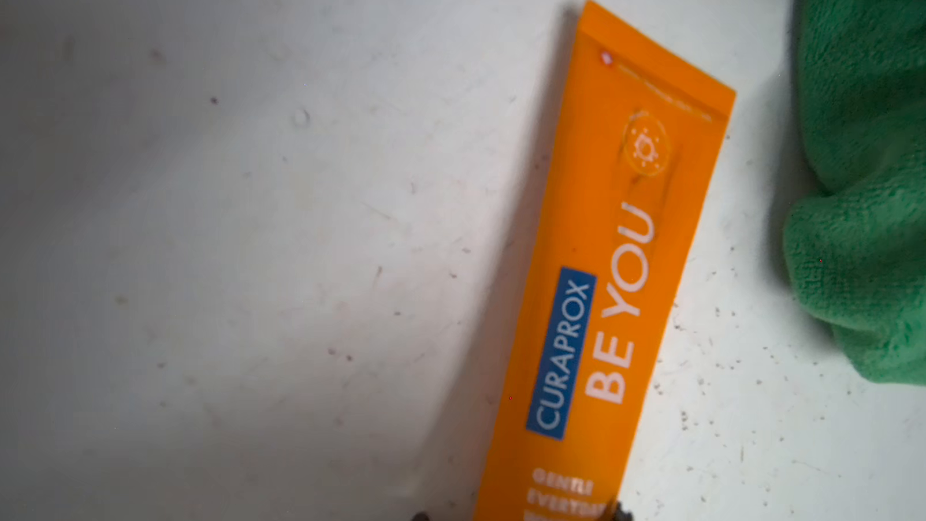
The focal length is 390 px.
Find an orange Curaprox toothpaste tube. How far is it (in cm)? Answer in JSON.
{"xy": [646, 111], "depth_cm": 8.7}
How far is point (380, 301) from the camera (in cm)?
8.5
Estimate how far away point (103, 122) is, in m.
0.069
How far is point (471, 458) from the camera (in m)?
0.096
